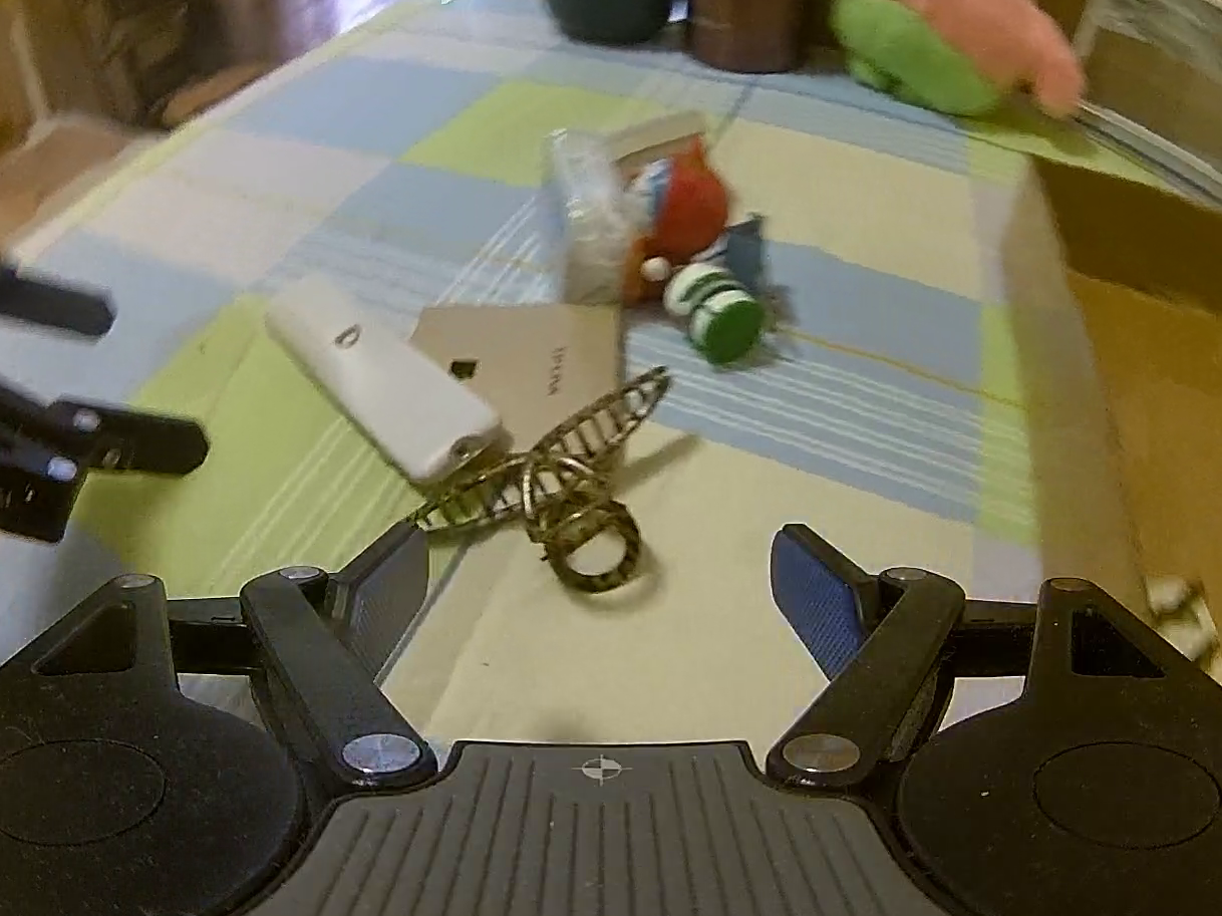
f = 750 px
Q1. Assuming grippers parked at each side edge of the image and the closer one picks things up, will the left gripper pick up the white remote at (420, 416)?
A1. Yes

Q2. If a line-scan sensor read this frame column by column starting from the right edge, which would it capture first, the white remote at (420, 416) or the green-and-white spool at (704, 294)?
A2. The green-and-white spool

